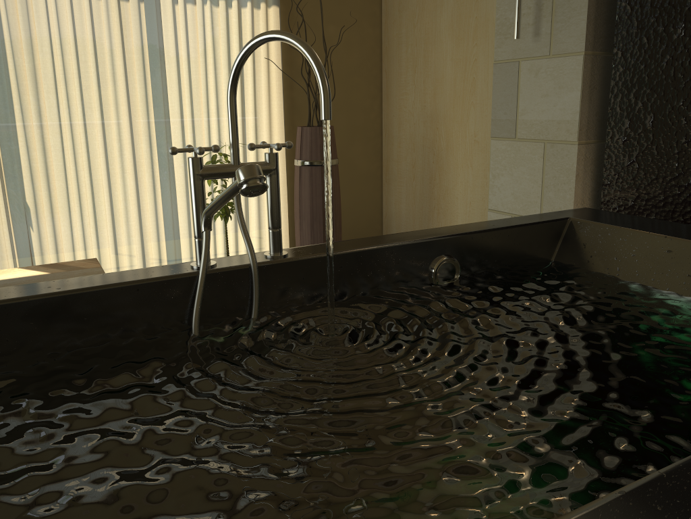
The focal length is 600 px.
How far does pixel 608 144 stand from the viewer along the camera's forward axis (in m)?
2.07

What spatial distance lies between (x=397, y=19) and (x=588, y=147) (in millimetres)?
1828

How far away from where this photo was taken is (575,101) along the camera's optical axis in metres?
2.14

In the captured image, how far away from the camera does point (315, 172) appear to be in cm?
287

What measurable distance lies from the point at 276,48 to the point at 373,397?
2899mm

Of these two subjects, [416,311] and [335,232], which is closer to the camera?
[416,311]

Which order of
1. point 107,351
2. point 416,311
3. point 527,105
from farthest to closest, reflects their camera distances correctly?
point 527,105
point 416,311
point 107,351

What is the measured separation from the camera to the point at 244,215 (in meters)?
3.54

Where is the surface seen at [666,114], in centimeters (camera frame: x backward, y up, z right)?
(-187, 42, 100)

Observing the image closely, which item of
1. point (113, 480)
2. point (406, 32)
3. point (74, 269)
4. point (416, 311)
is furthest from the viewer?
point (406, 32)

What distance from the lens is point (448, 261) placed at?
1.50 metres

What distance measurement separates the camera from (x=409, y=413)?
0.86 m

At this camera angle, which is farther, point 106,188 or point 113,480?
point 106,188

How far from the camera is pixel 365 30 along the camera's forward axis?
12.2 feet

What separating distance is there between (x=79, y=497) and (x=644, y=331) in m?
1.01

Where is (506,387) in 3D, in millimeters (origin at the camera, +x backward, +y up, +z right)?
(-937, -215, 252)

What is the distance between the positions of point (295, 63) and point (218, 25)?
51 cm

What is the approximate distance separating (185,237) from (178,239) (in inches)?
2.0

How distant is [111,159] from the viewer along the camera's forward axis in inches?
122

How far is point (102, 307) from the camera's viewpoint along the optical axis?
3.71ft

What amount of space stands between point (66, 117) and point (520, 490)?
2947 millimetres

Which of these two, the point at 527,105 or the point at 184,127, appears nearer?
the point at 527,105

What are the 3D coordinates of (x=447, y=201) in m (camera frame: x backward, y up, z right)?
(-3.39, 0.28, 0.58)
